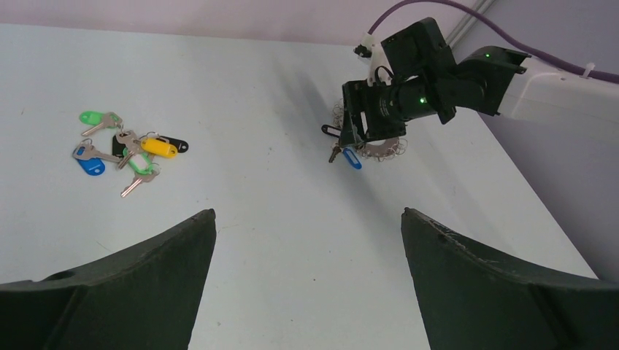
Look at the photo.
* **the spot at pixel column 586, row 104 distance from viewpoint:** 31.2 cm.
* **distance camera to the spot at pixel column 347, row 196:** 53.5 cm.
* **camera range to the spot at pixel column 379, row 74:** 48.9 cm.
